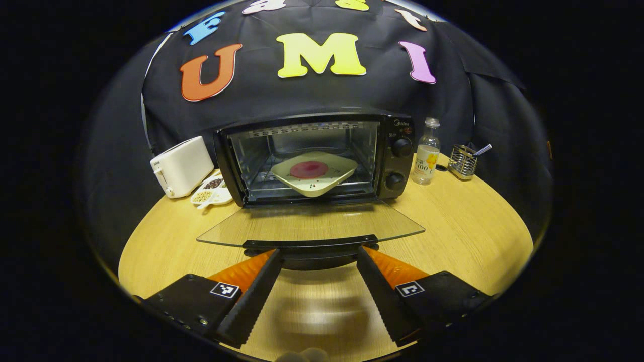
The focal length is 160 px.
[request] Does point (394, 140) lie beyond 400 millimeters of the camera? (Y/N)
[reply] N
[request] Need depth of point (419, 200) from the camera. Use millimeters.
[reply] Around 300 millimeters
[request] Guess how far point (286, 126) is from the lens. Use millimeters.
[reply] Around 210 millimeters
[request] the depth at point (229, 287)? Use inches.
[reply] Around 2.5 inches
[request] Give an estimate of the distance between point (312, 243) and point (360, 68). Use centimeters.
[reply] Around 66.8 centimeters
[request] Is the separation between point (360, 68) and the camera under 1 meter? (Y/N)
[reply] Y
